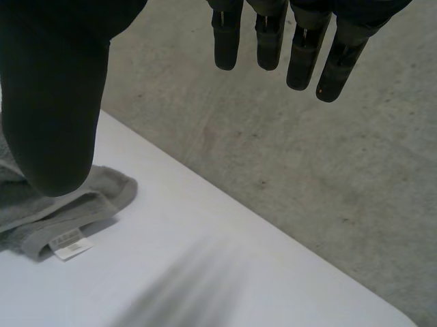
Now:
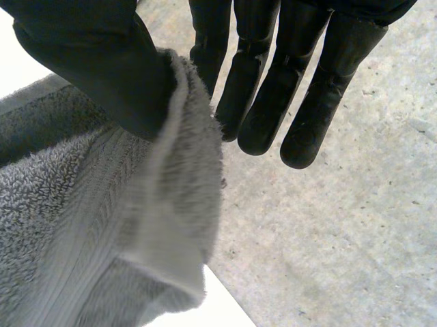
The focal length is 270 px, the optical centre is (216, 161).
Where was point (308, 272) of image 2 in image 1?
[343, 180]
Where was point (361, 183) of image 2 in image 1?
[382, 75]
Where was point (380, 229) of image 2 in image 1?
[410, 117]
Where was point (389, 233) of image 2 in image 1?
[420, 118]
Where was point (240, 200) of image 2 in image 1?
[258, 129]
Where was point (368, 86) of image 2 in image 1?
out of view
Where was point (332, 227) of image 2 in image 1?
[359, 129]
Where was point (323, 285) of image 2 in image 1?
[361, 188]
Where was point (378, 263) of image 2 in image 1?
[413, 152]
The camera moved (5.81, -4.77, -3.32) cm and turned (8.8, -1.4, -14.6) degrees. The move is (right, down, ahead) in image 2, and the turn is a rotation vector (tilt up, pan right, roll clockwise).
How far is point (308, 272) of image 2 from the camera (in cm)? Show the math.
Same point in image 1: (343, 180)
Lens distortion: small
Corrected for the turn = (343, 180) rotated by (-8.8, 1.4, 14.6) degrees = (341, 257)
Disparity in x = 341 - 308 = 33 px
Pixels from centre = 341 - 216 = 125 px
Depth = (focal length * move right - pixels from centre * move ahead) / disparity = (270 * 5.81 - 125 * (-3.32)) / 33 = (1568.7 - (-415)) / 33 = 1983.7 / 33 = 60.1 cm
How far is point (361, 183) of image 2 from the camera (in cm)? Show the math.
Same point in image 1: (382, 75)
Lens distortion: small
Corrected for the turn = (382, 75) rotated by (-8.8, 1.4, 14.6) degrees = (398, 162)
Disparity in x = 398 - 361 = 37 px
Pixels from centre = 398 - 216 = 182 px
Depth = (focal length * move right - pixels from centre * move ahead) / disparity = (270 * 5.81 - 182 * (-3.32)) / 37 = (1568.7 - (-604.24)) / 37 = 2172.94 / 37 = 58.7 cm
